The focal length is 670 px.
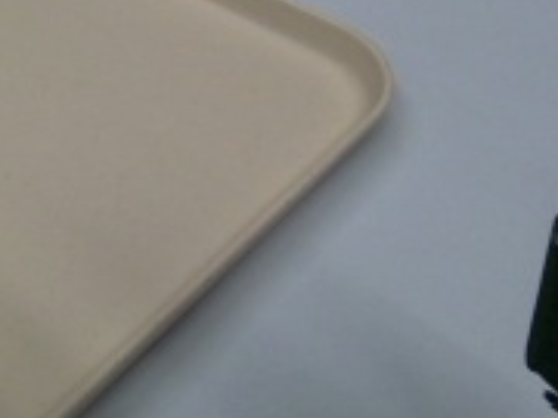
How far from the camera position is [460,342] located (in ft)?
0.598

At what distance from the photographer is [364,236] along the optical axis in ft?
0.655

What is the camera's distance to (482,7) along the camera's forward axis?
283 millimetres

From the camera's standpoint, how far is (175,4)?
0.849 feet

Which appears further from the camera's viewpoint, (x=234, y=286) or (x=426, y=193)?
(x=426, y=193)

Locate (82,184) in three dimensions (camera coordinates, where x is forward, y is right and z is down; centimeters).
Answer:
(19.5, -5.9, -0.7)

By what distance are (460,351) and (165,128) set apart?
106 millimetres

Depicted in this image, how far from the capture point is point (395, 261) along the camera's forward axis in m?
0.195

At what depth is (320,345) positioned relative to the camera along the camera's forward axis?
0.175m

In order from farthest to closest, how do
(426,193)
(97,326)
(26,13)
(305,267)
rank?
1. (26,13)
2. (426,193)
3. (305,267)
4. (97,326)

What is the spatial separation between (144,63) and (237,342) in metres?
0.112

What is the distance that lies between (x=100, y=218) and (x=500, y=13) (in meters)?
0.183

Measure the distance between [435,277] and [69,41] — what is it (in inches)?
5.84

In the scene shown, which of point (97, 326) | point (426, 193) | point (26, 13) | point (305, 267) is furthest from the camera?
point (26, 13)

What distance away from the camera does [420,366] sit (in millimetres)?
176

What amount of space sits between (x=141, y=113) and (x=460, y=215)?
0.102 m

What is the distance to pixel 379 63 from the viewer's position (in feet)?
0.768

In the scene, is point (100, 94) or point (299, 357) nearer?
point (299, 357)

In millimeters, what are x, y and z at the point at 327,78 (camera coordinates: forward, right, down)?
(240, 16, -45)

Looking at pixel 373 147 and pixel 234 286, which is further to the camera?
pixel 373 147

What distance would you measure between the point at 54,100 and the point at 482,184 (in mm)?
138

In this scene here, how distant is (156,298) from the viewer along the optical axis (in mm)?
174

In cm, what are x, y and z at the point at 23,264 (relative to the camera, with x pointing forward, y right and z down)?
(17.4, -6.9, 1.5)
